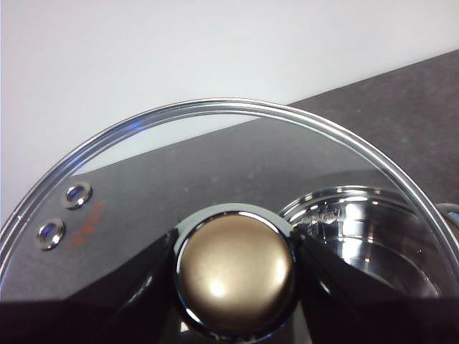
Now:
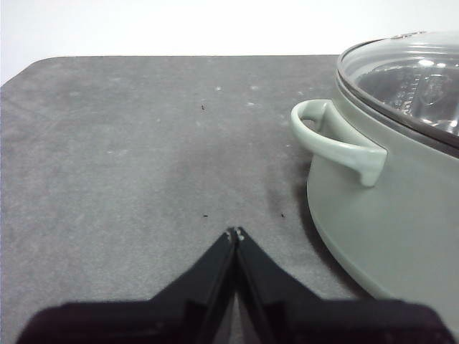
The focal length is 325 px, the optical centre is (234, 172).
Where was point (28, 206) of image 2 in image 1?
out of view
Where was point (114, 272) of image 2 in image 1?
out of view
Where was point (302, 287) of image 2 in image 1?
on the gripper
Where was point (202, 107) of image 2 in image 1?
hidden
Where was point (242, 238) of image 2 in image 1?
on the gripper
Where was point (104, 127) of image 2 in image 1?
hidden
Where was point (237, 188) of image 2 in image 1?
hidden
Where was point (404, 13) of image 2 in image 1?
[325, 72]
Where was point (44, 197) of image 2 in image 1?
out of view
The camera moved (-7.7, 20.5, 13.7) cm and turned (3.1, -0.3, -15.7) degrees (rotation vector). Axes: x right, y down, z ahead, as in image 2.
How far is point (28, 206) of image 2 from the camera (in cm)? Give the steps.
Same point in image 1: out of view, so can't triangulate
Depth by eye ≈ 30.3 cm
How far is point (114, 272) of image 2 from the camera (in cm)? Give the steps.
Same point in image 1: out of view, so can't triangulate
Depth by eye ≈ 24.8 cm
